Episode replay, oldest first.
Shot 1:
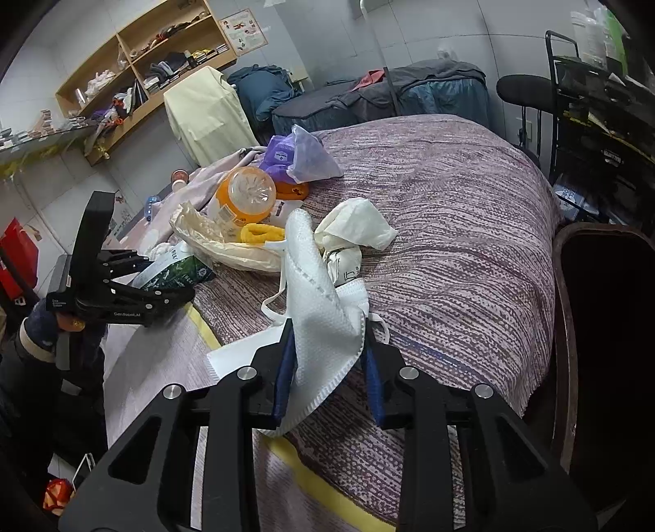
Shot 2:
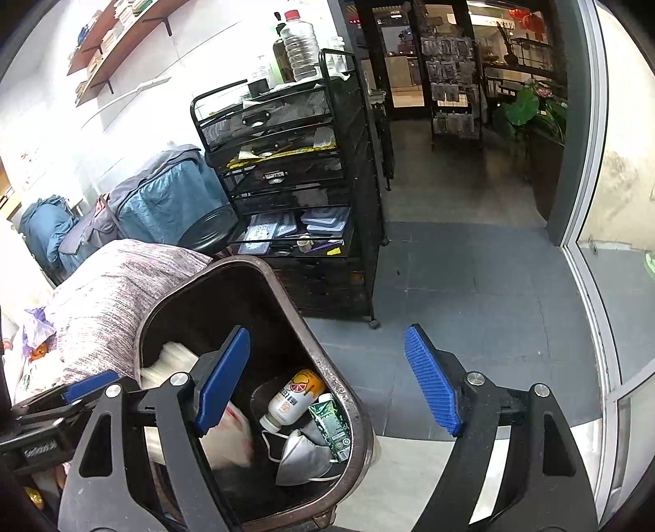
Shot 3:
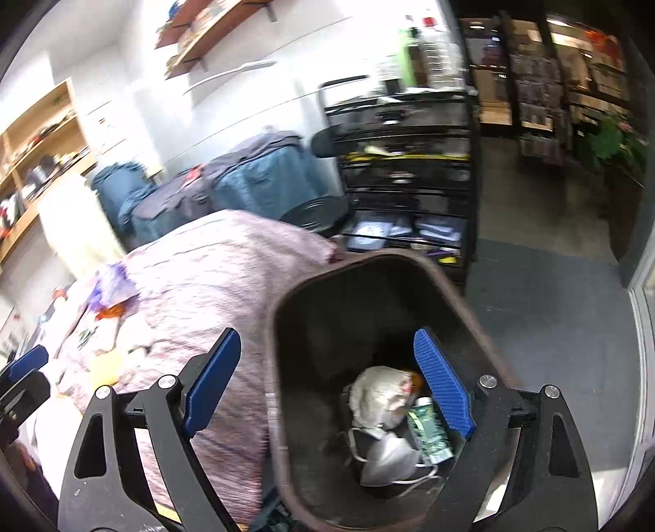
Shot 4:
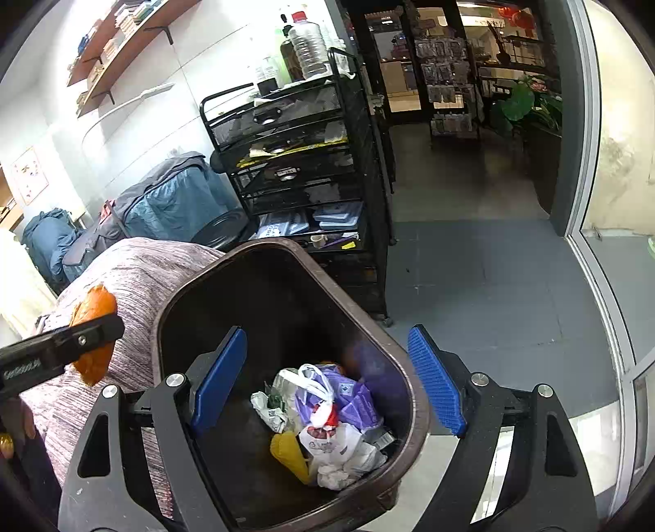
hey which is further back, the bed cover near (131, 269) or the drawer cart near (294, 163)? The drawer cart.
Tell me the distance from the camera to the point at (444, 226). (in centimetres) Roughly 123.9 cm.
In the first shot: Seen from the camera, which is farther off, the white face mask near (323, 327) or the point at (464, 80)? The point at (464, 80).
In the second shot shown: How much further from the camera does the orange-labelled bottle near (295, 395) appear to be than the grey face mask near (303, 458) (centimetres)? Roughly 9.4 cm.
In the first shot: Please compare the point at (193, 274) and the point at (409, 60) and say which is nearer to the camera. The point at (193, 274).
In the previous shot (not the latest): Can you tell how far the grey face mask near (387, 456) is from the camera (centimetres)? Roughly 29.4 cm.
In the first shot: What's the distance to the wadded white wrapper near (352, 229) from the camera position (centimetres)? Roughly 20.9 cm.
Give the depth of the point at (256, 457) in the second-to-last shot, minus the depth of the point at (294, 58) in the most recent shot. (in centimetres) -24.3 cm.
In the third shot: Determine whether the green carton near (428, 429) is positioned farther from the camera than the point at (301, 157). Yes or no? No.
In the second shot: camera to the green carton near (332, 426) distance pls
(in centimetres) Roughly 36.1 cm.
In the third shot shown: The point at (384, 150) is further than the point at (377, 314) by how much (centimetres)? Roughly 16.9 cm.
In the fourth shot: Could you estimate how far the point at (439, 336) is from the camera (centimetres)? Roughly 81.1 cm.
